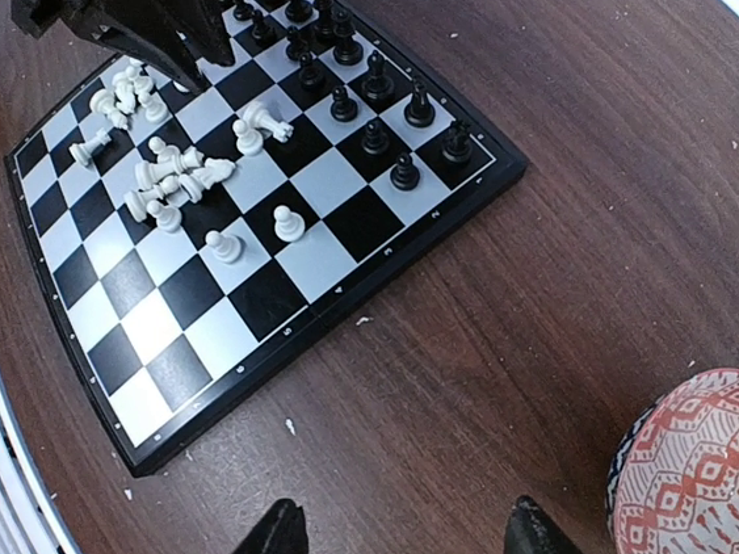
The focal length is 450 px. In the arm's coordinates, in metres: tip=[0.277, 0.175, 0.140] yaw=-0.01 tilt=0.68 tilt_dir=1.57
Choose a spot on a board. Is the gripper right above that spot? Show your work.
Board: at (172, 334)
Spot straight below the gripper: (404, 455)
Gap right in the image ≈ -0.124 m
Gap up in the image ≈ 0.061 m
Image right, in the arm's axes = (cos(yaw), sin(yaw)) = (cos(-0.01), sin(-0.01)) = (1.000, -0.010)
Image up, in the arm's axes = (-sin(yaw), cos(yaw)) = (0.010, 1.000)
Move = gap right * image right + gap up * image up = -0.124 * (1.000, -0.010) + 0.061 * (0.010, 1.000) = (-0.123, 0.062) m
Target = tip + move = (0.277, 0.175) + (-0.123, 0.062) = (0.154, 0.237) m
Distance to move = sqrt((-0.123)^2 + 0.062^2) = 0.138 m
Lined up (within 0.02 m)? 0.138 >= 0.02, so no
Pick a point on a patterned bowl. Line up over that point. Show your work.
Patterned bowl: at (702, 468)
Spot straight below the gripper: (404, 455)
Gap right in the image ≈ 0.170 m
Gap up in the image ≈ -0.023 m
Image right, in the arm's axes = (cos(yaw), sin(yaw)) = (cos(-0.01), sin(-0.01)) = (1.000, -0.010)
Image up, in the arm's axes = (-sin(yaw), cos(yaw)) = (0.010, 1.000)
Move = gap right * image right + gap up * image up = 0.170 * (1.000, -0.010) + (-0.023) * (0.010, 1.000) = (0.170, -0.025) m
Target = tip + move = (0.277, 0.175) + (0.170, -0.025) = (0.447, 0.150) m
Distance to move = sqrt(0.170^2 + (-0.025)^2) = 0.172 m
Already lined up (within 0.02 m)? 0.172 >= 0.02, so no
